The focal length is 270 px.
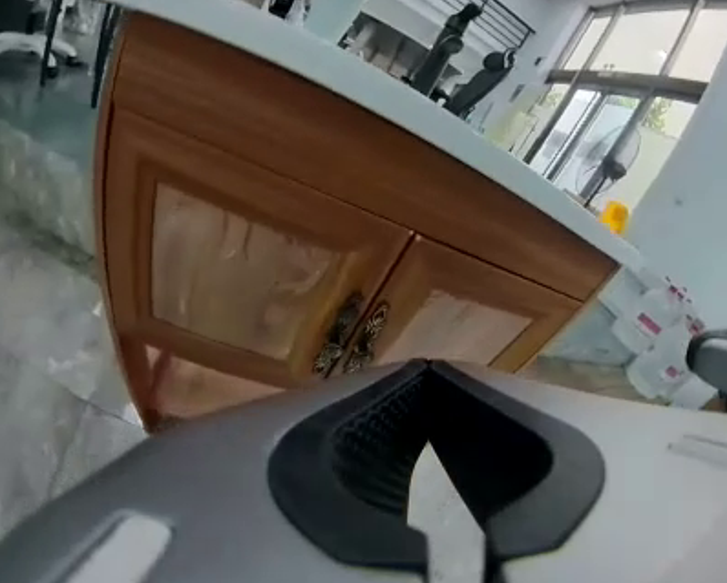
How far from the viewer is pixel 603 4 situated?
200.1 cm

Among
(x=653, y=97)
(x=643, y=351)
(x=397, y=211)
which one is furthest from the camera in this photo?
(x=653, y=97)

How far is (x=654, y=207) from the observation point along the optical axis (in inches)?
62.78

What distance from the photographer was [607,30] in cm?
207.2

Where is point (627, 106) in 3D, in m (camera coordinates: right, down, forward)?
(3.387, -2.269, 2.011)

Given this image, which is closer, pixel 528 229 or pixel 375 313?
pixel 528 229

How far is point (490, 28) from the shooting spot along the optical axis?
3.563 m

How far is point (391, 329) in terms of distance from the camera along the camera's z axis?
12.26 inches

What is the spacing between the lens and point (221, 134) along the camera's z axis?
0.171 metres

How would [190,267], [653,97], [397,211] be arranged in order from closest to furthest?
[397,211] < [190,267] < [653,97]

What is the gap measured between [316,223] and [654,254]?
9.523ft

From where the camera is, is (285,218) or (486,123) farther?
(486,123)

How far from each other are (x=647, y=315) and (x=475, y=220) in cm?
196.1

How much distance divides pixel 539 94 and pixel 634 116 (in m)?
2.289

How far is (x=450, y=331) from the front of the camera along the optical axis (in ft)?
1.073

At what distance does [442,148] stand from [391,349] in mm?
242

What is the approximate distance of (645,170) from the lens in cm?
186.4

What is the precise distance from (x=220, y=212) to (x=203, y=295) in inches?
4.03

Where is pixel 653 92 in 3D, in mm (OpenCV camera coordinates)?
(3466, -2269, 1603)

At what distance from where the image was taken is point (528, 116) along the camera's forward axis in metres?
3.673

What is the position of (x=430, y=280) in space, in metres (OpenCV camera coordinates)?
(0.064, -0.010, 0.265)

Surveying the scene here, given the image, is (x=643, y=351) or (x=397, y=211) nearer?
(x=397, y=211)

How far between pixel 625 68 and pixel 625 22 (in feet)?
3.954
